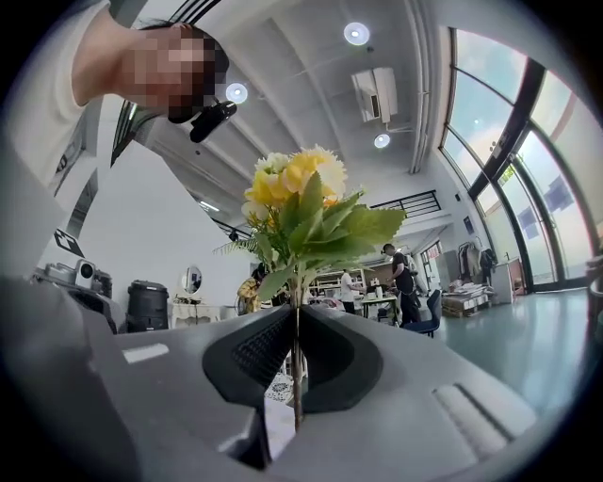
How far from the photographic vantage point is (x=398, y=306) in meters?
1.997

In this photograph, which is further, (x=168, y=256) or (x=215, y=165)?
(x=215, y=165)

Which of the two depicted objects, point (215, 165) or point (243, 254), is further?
point (215, 165)

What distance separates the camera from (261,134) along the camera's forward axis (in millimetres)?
4417

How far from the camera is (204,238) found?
115.37 inches

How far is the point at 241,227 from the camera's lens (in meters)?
8.369

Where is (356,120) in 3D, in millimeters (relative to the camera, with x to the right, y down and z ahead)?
(1851, -3830, 3731)

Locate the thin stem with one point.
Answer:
(297,377)

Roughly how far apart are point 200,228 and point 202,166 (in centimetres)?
422.1

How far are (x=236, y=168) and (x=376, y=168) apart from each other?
5.723 m

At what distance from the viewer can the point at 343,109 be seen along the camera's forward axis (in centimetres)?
345.2

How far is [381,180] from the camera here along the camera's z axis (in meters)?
4.821

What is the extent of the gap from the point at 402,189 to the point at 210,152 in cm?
742.9

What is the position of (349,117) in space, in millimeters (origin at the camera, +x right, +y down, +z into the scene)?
(1574, -3882, 3657)

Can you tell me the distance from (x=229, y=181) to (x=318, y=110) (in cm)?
494.3

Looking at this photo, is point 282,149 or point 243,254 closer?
point 243,254

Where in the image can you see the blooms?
[303,169]

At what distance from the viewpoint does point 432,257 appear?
17.163 ft

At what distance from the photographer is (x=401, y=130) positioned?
10.341 feet
